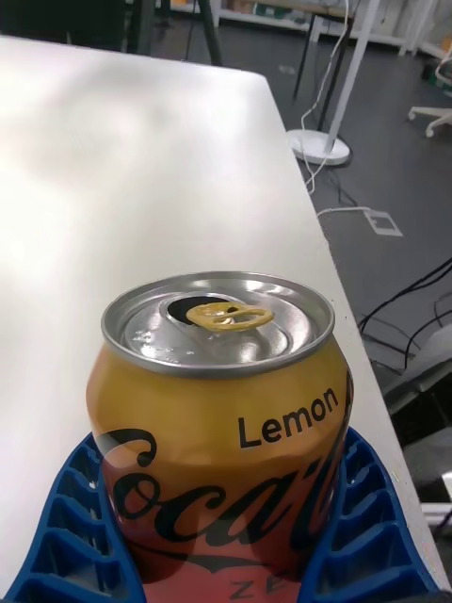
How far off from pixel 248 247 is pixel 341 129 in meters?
2.844

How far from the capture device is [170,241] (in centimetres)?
34.1

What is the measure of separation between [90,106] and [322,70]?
401.1cm

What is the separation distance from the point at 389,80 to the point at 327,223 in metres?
3.093

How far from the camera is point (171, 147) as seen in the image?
489 millimetres

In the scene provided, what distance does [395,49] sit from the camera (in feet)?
15.766

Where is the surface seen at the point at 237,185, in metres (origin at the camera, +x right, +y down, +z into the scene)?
(0.016, -0.140, 0.437)

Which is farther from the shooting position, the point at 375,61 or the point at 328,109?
the point at 375,61

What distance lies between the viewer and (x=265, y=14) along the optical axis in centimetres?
469.0

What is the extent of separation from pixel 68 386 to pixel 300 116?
302.7 centimetres

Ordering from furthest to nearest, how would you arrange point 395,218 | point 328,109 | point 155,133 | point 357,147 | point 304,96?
point 304,96 > point 328,109 > point 357,147 > point 395,218 > point 155,133

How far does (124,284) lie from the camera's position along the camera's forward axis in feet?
0.960

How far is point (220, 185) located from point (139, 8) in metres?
1.082

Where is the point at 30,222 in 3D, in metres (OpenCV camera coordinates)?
(-0.177, -0.073, 0.335)

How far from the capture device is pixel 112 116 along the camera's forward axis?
0.537 m

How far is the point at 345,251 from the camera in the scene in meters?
1.702

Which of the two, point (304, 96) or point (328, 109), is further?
point (304, 96)

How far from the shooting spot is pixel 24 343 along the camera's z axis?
24.0cm

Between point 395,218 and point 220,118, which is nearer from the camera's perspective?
point 220,118

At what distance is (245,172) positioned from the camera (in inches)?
18.18

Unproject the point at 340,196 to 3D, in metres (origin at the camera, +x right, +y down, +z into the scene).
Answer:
(0.643, -0.595, 2.049)

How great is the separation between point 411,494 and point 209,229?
0.268 meters

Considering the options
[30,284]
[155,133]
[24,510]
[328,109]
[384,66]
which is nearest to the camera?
[24,510]
